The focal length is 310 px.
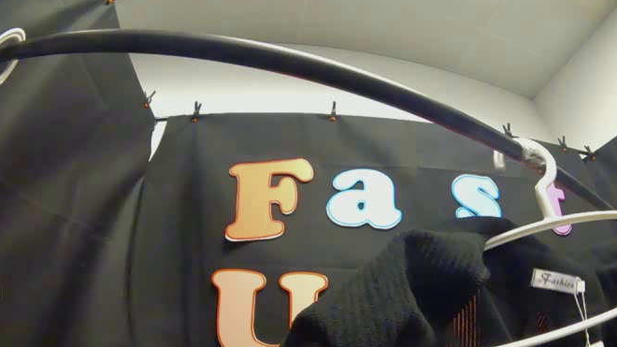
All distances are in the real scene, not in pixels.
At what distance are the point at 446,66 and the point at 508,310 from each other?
2491 mm

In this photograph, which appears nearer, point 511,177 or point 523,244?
point 523,244

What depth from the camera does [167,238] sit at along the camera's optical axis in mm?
827

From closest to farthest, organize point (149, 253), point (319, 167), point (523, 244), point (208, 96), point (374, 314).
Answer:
1. point (374, 314)
2. point (523, 244)
3. point (149, 253)
4. point (319, 167)
5. point (208, 96)

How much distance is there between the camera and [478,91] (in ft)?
6.717

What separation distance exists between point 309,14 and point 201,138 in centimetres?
134.7

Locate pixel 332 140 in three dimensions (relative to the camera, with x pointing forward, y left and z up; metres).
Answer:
(1.084, -0.084, 0.137)

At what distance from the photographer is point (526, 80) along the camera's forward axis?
78.55 inches

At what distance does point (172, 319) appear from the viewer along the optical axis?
0.698m

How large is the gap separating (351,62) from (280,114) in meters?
1.131

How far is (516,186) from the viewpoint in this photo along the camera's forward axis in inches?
33.75

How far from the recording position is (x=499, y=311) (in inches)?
4.77

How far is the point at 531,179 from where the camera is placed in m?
0.880

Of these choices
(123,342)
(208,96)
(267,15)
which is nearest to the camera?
(123,342)

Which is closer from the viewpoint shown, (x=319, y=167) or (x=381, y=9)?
(x=319, y=167)

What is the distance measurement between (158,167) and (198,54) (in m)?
0.965

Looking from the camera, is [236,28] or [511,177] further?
[236,28]

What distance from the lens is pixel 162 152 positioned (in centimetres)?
104.4

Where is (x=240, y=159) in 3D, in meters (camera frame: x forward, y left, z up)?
(1.020, 0.234, 0.060)

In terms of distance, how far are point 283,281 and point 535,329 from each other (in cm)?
67.9

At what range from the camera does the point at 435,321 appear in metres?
0.109

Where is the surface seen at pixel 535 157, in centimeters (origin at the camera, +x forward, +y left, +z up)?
(22.0, -20.6, 2.8)

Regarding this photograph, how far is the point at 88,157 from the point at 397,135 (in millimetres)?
1046
